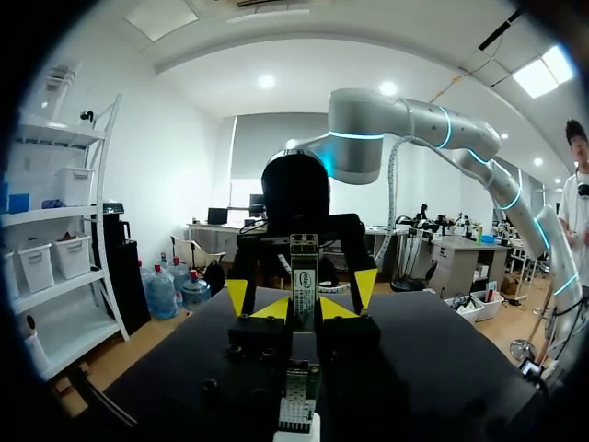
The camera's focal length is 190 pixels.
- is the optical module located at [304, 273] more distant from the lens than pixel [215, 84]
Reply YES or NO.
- NO
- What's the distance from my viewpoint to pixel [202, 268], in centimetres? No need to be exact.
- roughly 188 cm
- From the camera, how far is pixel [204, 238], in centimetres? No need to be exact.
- roughly 284 cm
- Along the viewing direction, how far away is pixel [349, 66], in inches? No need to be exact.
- roughly 61 in
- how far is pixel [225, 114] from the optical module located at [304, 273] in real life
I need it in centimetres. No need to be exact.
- roughly 356 cm
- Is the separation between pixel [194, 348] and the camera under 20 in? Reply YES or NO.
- YES
